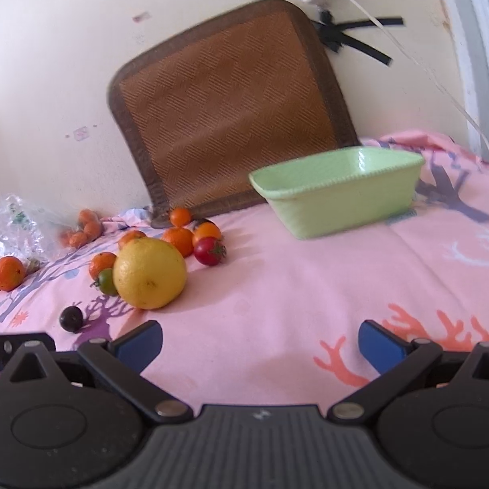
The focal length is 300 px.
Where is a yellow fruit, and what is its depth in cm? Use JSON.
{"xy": [149, 270], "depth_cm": 21.7}
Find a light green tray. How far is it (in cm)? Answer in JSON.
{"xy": [336, 190], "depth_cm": 24.6}
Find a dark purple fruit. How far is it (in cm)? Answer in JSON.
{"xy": [71, 319], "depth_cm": 23.2}
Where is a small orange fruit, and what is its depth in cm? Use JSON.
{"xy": [9, 272], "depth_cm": 39.1}
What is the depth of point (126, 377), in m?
0.066
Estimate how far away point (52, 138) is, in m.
0.499
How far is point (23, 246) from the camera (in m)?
0.471
